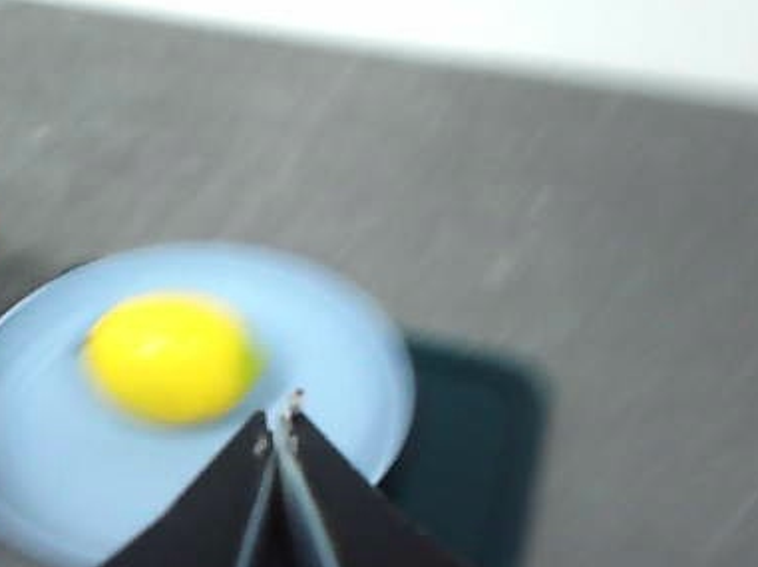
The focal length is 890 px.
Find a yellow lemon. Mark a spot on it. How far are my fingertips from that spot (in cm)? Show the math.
Where the fingertips would meet: at (283, 477), depth ≈ 12.3 cm
Yellow lemon: at (170, 355), depth ≈ 37.1 cm
Ahead = object depth − fingertip depth = 37.1 − 12.3 = 24.8 cm
Right of the fingertips ≈ -4.5 cm
Down from the fingertips ≈ 0.9 cm
Total distance = √(ahead² + right² + down²) = √(24.8² + (-4.5)² + 0.9²) = 25.2 cm
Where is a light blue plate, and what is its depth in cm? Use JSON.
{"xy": [54, 468], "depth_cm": 37.8}
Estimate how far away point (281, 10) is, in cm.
76.5
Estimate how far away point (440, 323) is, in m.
0.472
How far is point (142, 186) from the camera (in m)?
0.576
